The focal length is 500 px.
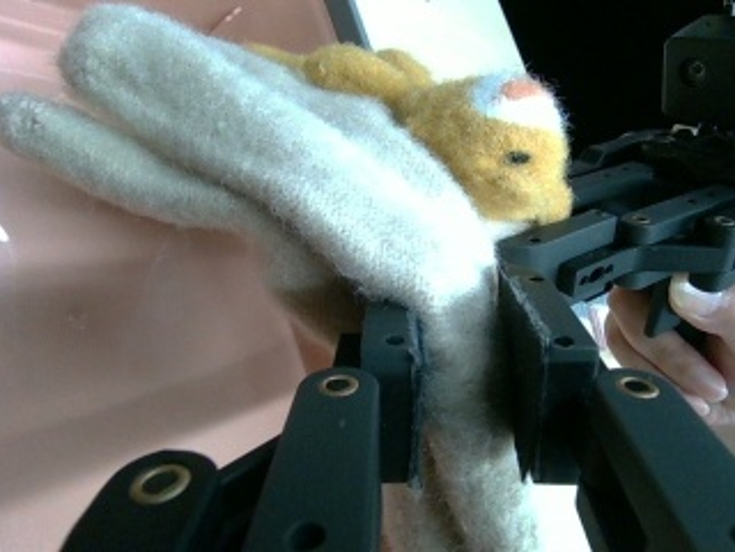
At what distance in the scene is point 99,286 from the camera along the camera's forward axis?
0.620ft

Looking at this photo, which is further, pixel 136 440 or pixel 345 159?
pixel 136 440

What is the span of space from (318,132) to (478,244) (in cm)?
3.8

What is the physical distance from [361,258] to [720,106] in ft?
0.501

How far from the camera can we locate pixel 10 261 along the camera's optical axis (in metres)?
0.173

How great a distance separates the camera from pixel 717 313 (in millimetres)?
150

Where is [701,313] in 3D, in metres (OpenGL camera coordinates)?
(0.107, -0.012, -0.149)

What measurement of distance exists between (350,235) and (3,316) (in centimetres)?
14.0

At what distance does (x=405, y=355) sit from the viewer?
0.236ft

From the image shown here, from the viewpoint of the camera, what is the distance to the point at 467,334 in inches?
3.46

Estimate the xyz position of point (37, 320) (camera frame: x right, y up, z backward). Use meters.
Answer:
(-0.107, -0.015, -0.173)

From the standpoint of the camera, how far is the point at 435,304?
86 mm

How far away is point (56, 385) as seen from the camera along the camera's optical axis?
0.171 m

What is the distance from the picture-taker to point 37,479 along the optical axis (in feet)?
0.525

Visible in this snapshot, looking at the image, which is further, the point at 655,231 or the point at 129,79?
the point at 655,231

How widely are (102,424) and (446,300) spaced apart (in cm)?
14.3

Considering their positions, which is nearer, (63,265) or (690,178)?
(690,178)
